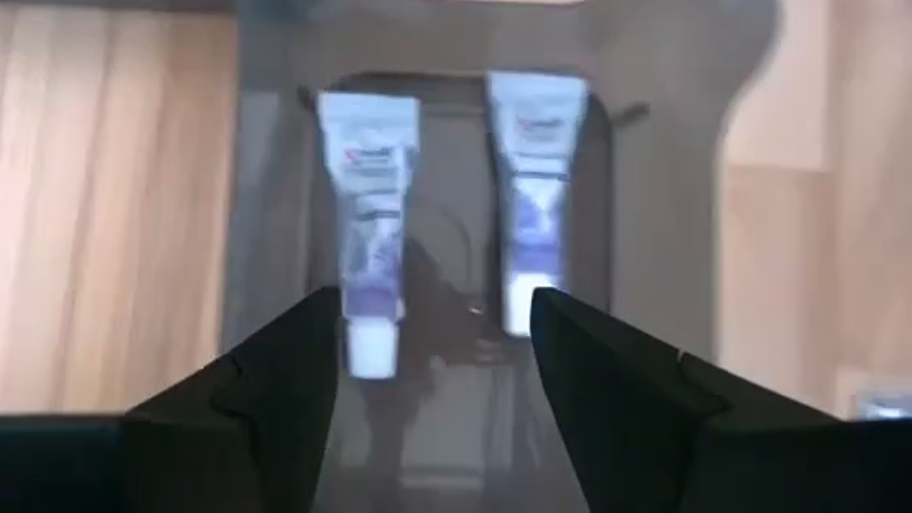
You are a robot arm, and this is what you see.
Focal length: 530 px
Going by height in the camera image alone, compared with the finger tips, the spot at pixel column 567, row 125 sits higher.
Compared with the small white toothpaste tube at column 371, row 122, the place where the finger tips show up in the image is lower.
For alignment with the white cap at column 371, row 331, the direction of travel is left.
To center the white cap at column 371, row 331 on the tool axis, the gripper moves 0.017 m left and 0.039 m down.
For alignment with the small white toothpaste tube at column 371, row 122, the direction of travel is left.
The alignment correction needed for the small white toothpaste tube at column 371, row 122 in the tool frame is 0.018 m left and 0.024 m up.
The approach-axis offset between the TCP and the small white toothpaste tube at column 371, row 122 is 0.095 m.
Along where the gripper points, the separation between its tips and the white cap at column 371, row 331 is 0.058 m.
